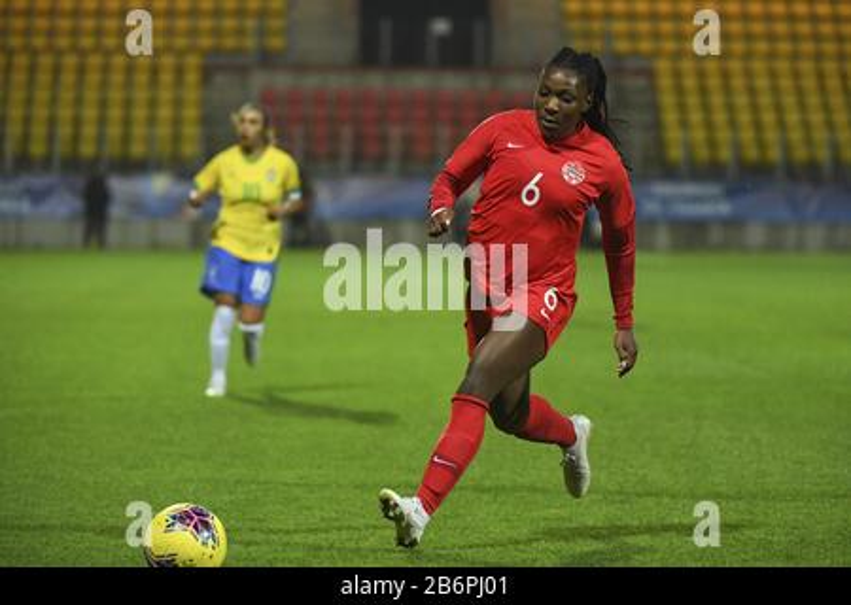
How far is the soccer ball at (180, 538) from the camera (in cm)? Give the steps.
Edges: (144, 539), (227, 539)
Real span: about 33.3 cm
Span in pixels = 227 - 144 = 83 px
Focal length: about 3580 px
Distance = focal length * real span / span in pixels = 3580 * 33.3 / 83 = 1436.3 cm
